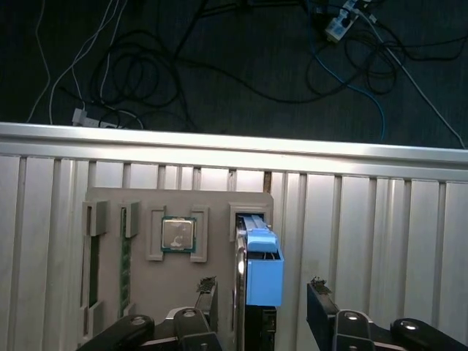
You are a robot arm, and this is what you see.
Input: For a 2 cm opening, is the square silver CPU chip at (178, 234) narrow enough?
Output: Nope
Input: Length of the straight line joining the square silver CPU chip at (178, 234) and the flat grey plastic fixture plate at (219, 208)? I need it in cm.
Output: 5.1
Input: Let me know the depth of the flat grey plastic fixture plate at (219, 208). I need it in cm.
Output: 31.7
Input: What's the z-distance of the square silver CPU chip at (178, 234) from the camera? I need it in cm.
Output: 30.4
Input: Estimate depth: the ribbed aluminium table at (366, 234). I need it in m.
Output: 0.325
